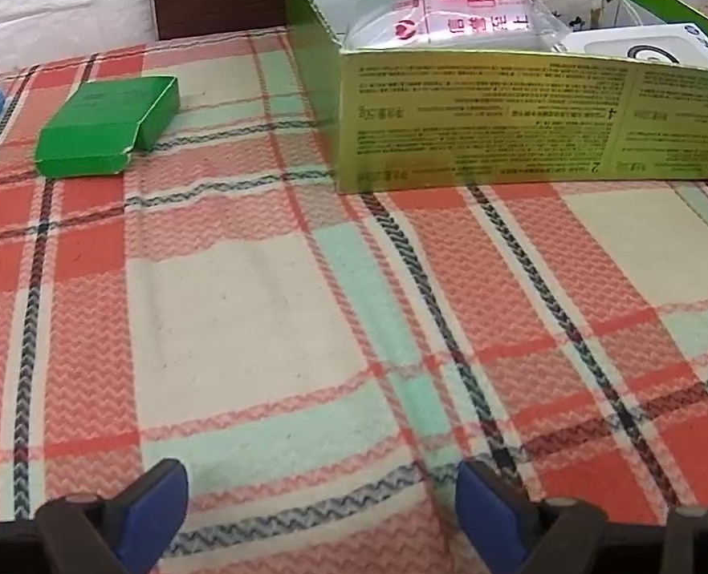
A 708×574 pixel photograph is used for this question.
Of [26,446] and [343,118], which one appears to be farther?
[343,118]

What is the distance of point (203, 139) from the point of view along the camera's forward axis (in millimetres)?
295

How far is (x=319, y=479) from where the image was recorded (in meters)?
0.163

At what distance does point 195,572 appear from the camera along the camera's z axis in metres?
0.141

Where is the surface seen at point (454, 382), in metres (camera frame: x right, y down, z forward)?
(0.032, 0.030, 0.188)

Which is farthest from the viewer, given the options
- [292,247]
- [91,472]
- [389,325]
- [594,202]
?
[594,202]

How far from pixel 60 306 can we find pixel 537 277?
185 mm

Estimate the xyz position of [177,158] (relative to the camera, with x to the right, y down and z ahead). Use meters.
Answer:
(-0.085, -0.064, 0.281)

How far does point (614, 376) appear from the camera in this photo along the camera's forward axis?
194 mm

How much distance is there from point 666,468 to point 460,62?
167 millimetres

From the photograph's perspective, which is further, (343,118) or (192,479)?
(343,118)

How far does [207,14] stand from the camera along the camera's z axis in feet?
1.391

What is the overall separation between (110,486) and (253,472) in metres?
0.043

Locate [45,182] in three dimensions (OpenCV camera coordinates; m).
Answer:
(-0.154, -0.055, 0.271)

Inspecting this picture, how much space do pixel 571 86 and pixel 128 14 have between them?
13.75 inches

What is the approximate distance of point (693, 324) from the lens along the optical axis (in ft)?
0.703

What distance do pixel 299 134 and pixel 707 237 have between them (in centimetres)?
21.2

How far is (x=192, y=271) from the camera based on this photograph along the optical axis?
223 mm

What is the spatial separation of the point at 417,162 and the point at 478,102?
3.8 cm

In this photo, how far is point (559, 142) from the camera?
261 mm

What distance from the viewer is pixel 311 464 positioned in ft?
0.546

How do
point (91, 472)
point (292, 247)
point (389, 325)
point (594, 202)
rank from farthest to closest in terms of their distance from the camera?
point (594, 202)
point (292, 247)
point (389, 325)
point (91, 472)

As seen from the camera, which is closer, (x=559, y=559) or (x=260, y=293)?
(x=559, y=559)
